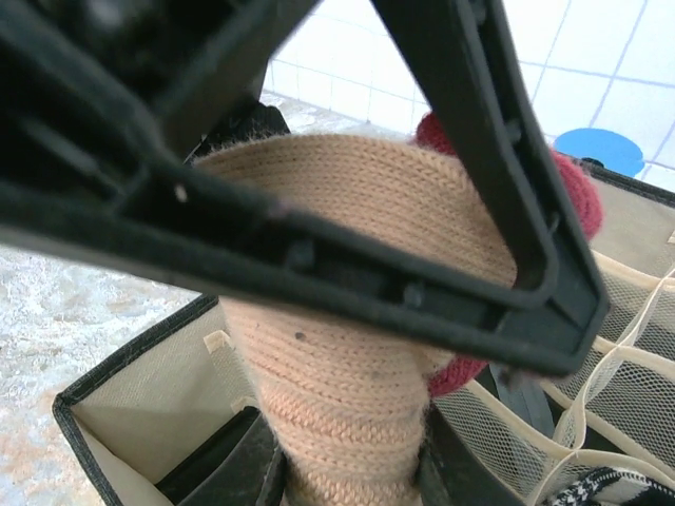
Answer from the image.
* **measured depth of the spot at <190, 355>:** 19.4 centimeters
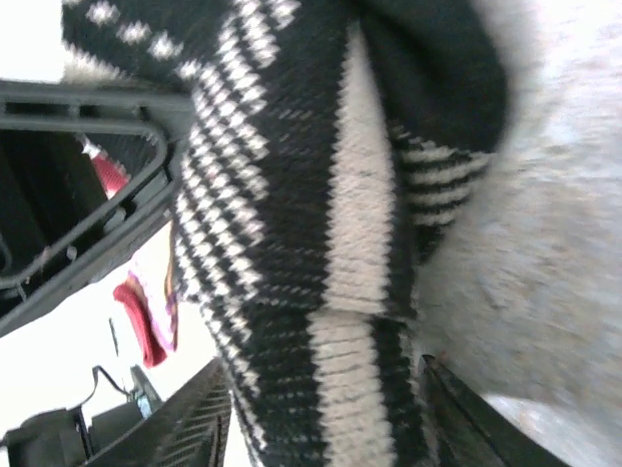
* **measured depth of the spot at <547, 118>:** 6.2 centimeters
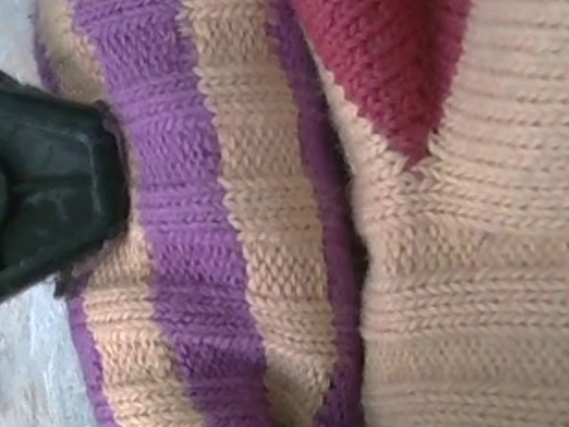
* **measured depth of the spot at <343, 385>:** 8.4 centimeters
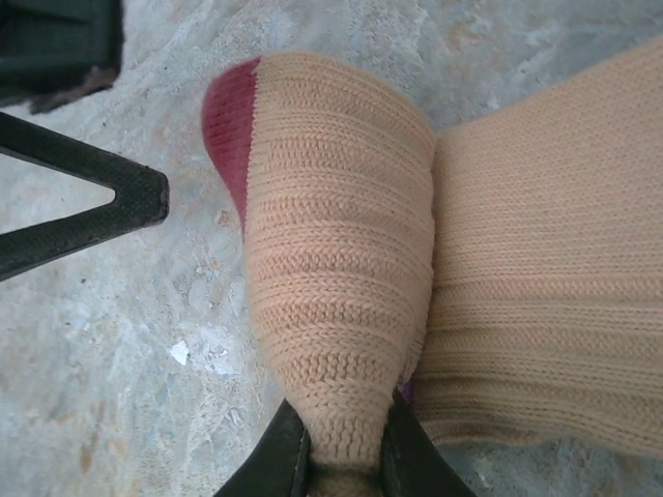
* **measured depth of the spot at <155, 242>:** 18.7 centimeters
